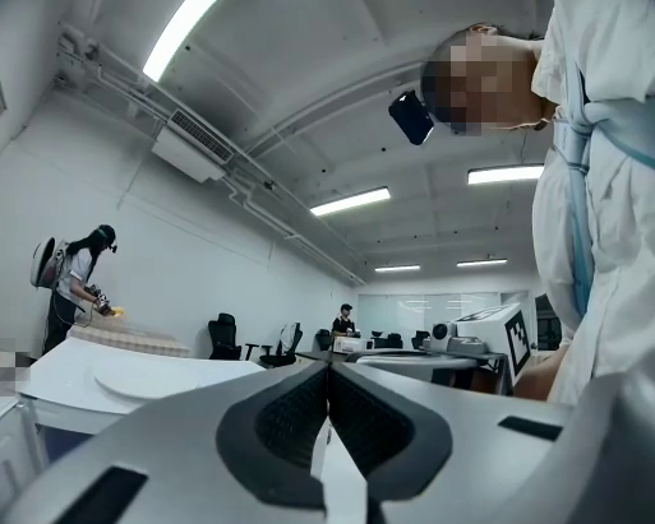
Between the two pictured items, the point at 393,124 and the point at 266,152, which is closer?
the point at 393,124

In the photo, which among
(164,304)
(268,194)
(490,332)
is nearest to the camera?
(490,332)

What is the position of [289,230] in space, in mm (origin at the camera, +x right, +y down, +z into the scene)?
(-719, -605, 3587)

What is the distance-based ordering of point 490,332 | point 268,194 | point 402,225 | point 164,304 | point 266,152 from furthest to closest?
point 402,225 → point 268,194 → point 266,152 → point 164,304 → point 490,332

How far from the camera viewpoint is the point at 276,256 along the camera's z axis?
397.3cm

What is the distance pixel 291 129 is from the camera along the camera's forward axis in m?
2.418

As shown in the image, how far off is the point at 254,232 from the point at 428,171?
3.324 m

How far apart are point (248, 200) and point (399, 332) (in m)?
5.326

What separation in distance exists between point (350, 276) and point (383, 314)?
5.469 feet

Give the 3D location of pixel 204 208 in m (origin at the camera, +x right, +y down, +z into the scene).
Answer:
(-1.948, -0.876, 2.755)

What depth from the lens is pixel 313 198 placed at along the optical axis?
13.161 feet

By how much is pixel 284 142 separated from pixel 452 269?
5.668 m

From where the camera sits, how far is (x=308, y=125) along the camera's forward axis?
226.7 cm

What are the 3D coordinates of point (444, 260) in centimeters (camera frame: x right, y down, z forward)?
(369.5, -7.4, 555.0)

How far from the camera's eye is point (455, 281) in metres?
5.232

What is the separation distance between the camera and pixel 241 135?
7.966 ft

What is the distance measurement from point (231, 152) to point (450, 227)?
4.940m

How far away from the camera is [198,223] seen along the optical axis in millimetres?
2655

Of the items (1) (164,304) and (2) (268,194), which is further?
(2) (268,194)

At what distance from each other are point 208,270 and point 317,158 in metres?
2.504

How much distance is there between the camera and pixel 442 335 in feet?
0.600

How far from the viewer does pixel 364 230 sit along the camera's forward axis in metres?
5.153

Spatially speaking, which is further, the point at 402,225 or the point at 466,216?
the point at 402,225
